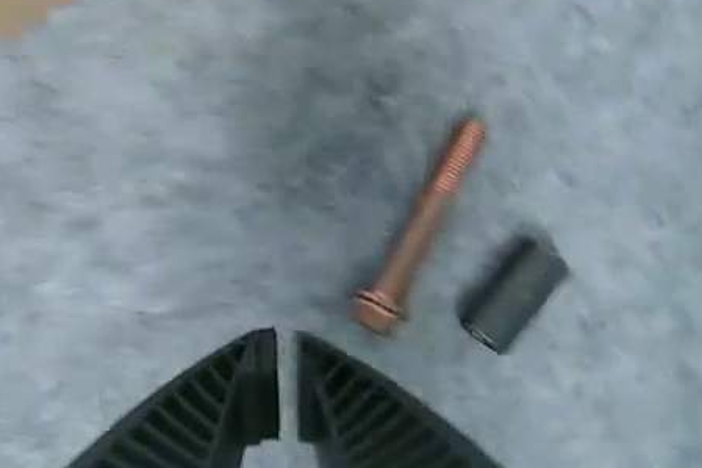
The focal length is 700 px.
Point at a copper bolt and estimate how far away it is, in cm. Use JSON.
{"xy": [379, 307], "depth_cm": 21.4}
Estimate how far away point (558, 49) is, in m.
0.236
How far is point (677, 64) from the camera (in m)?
0.237
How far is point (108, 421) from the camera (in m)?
0.222
